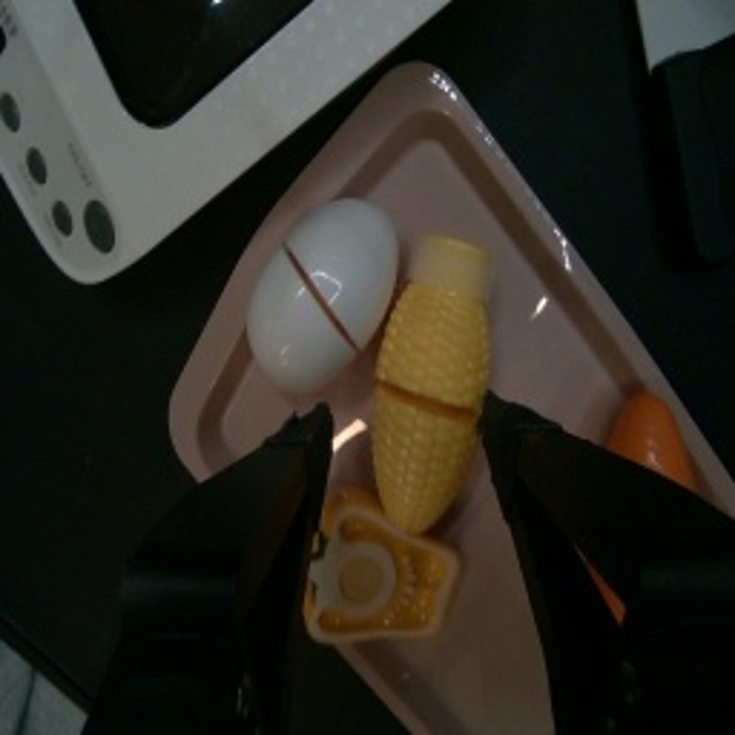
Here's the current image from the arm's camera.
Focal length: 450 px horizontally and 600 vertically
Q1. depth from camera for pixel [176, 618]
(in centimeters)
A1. About 5.9cm.

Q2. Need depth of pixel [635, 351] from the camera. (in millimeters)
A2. About 179mm.

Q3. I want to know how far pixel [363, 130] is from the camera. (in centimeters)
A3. About 17.0cm.

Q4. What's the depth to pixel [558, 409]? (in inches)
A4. About 7.5in.

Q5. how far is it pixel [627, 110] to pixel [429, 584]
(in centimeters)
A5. About 16.2cm.

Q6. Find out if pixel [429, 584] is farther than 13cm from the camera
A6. Yes.

